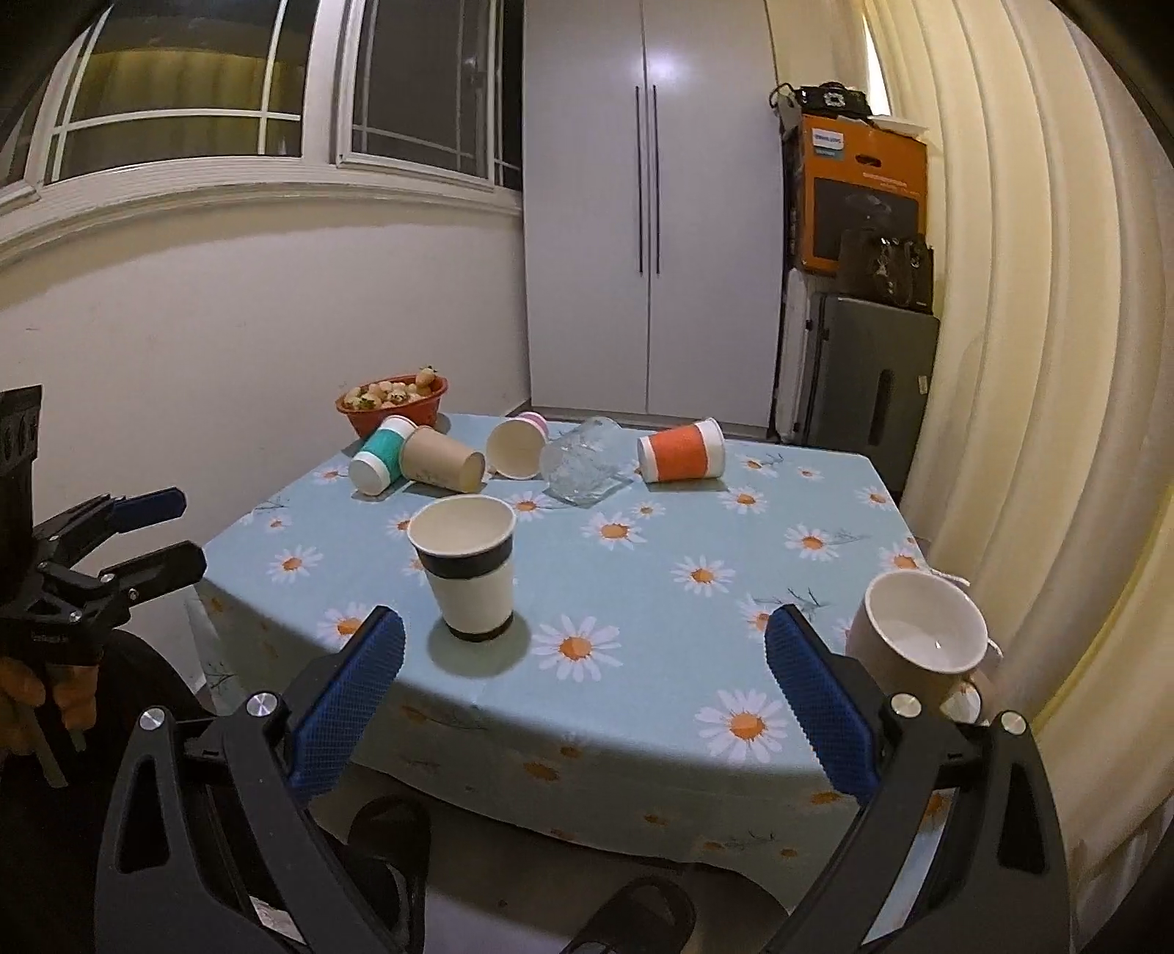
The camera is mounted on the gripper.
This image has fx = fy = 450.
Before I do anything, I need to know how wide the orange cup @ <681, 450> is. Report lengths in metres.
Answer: 0.063 m
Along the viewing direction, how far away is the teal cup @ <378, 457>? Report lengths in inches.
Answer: 19.5 in
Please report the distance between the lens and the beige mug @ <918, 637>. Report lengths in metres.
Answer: 0.256 m
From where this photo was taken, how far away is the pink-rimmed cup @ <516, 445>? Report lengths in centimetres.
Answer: 53.1 cm
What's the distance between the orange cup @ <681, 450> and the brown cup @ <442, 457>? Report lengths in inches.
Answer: 10.6 in
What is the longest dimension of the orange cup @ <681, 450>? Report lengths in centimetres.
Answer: 9.8 cm
